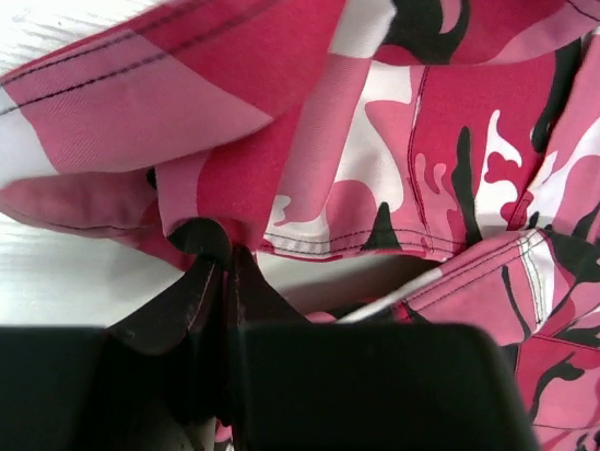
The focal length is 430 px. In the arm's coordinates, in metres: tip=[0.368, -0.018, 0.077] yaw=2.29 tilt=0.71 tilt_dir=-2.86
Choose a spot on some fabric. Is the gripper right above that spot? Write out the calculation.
Fabric: pixel (353, 94)
Going straight down, the gripper lands at: (191, 211)
Gap right in the image: about 0.051 m
Gap up in the image: about 0.054 m
Image right, in the arm's axes = (cos(yaw), sin(yaw)) = (cos(2.29), sin(2.29)) = (-0.659, 0.752)
Image up, in the arm's axes = (-sin(yaw), cos(yaw)) = (-0.752, -0.659)
Move = gap right * image right + gap up * image up = 0.051 * (-0.659, 0.752) + 0.054 * (-0.752, -0.659) = (-0.074, 0.003) m
Target = tip + move = (0.368, -0.018) + (-0.074, 0.003) = (0.294, -0.015) m
Length of the move = sqrt((-0.074)^2 + 0.003^2) = 0.074 m
Lined up (within 0.02 m)? 0.074 >= 0.02, so no
